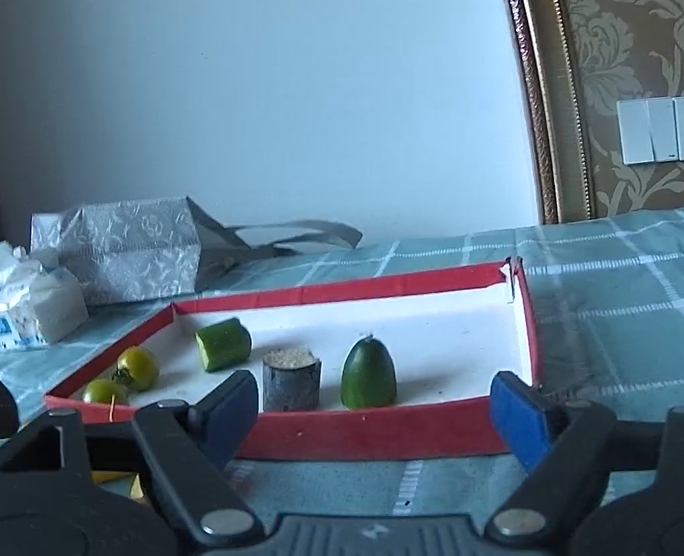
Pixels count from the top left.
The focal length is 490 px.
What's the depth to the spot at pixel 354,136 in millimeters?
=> About 777 mm.
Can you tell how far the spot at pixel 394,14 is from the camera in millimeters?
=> About 697 mm.
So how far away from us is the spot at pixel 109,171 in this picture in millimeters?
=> About 931 mm.
